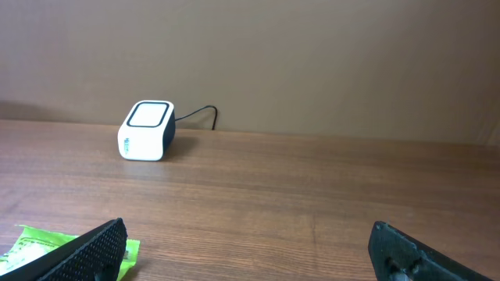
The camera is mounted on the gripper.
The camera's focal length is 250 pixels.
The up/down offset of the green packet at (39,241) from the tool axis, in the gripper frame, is 14.9 centimetres down.
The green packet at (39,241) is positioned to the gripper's left.
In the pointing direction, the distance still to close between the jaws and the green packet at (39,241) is 13.5 centimetres.
